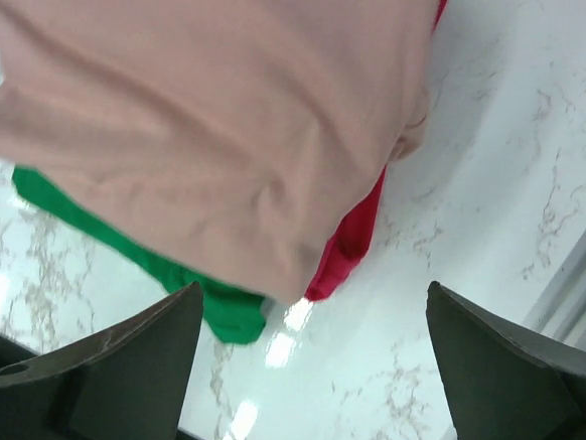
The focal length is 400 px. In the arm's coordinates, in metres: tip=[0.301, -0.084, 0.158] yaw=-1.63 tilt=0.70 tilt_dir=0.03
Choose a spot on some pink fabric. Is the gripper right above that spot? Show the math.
Pink fabric: at (221, 128)
Spot straight below the gripper: (324, 258)
Offset right in the picture ≈ -0.049 m
Offset up in the picture ≈ 0.068 m
Picture right, in the arm's axes = (cos(yaw), sin(yaw)) = (cos(-1.63), sin(-1.63)) = (-0.059, -0.998)
Picture up, in the arm's axes = (-sin(yaw), cos(yaw)) = (0.998, -0.059)
Move = offset right × picture right + offset up × picture up = -0.049 × (-0.059, -0.998) + 0.068 × (0.998, -0.059) = (0.071, 0.045) m
Target = tip + move = (0.301, -0.084) + (0.071, 0.045) = (0.372, -0.039) m
Length of the move = √(0.071² + 0.045²) = 0.084 m
Lined up (within 0.02 m)? 0.084 ≥ 0.02, so no
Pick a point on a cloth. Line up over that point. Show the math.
Cloth: at (234, 316)
Spot straight below the gripper: (324, 258)
Offset right in the picture ≈ -0.061 m
Offset up in the picture ≈ -0.047 m
Picture right, in the arm's axes = (cos(yaw), sin(yaw)) = (cos(-1.63), sin(-1.63)) = (-0.059, -0.998)
Picture up, in the arm's axes = (-sin(yaw), cos(yaw)) = (0.998, -0.059)
Move = offset right × picture right + offset up × picture up = -0.061 × (-0.059, -0.998) + (-0.047) × (0.998, -0.059) = (-0.043, 0.064) m
Target = tip + move = (0.301, -0.084) + (-0.043, 0.064) = (0.258, -0.020) m
Length of the move = √((-0.043)² + 0.064²) = 0.077 m
Lined up before the move (within 0.02 m)? 0.077 ≥ 0.02, so no
